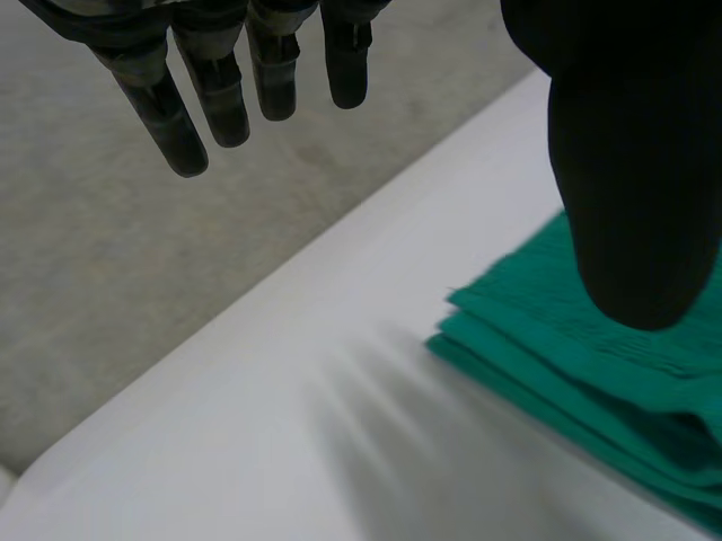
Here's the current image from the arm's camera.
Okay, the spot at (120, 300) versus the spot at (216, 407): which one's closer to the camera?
the spot at (216, 407)
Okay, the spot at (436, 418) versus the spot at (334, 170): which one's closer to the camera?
the spot at (436, 418)
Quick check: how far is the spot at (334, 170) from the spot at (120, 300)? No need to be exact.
36 cm
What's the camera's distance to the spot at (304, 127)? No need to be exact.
66 cm
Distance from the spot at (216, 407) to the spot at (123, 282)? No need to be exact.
30 cm
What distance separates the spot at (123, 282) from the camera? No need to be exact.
60 cm
